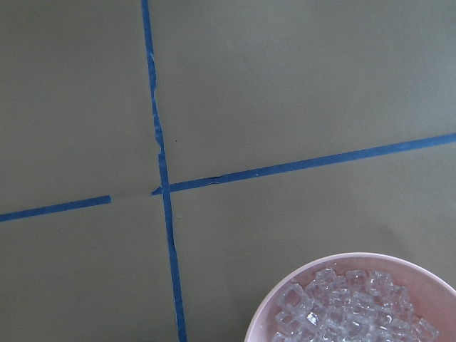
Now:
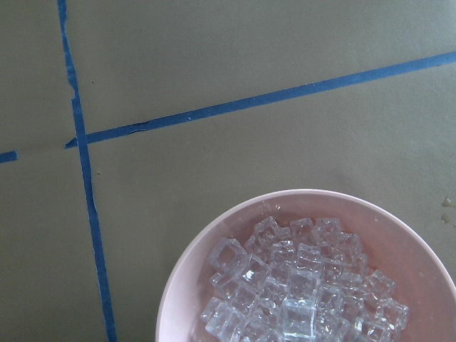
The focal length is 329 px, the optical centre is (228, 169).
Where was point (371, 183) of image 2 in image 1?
[417, 239]
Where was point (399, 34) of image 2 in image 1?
[443, 109]
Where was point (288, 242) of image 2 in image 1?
[345, 290]
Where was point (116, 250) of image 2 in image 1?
[191, 284]
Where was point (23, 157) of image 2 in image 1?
[116, 200]
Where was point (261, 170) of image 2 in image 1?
[318, 222]
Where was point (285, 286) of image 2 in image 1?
[342, 328]
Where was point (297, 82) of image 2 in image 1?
[351, 147]
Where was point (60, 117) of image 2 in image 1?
[148, 168]
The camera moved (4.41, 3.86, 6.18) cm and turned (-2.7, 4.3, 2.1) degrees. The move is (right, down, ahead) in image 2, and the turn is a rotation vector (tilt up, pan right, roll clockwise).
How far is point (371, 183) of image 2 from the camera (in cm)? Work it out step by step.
Same point in image 1: (417, 239)
Lens distortion: small
Corrected for the turn = (417, 239) rotated by (2.7, -4.3, -2.1) degrees = (386, 214)
Shift in y = 214 - 183 = 31 px
Pixels from centre = 214 - 169 = 45 px
Depth = (focal length × move down - pixels from centre × move ahead) / shift = (329 × 3.86 - 45 × 6.18) / 31 = (1269.94 - 278.1) / 31 = 991.84 / 31 = 32.0 cm
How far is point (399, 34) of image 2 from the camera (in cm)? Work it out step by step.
Same point in image 1: (443, 109)
Lens distortion: small
Corrected for the turn = (443, 109) rotated by (2.7, -4.3, -2.1) degrees = (409, 89)
Shift in y = 89 - 34 = 55 px
Pixels from centre = 89 - 169 = -80 px
Depth = (focal length × move down - pixels from centre × move ahead) / shift = (329 × 3.86 - (-80) × 6.18) / 55 = (1269.94 - (-494.4)) / 55 = 1764.34 / 55 = 32.1 cm
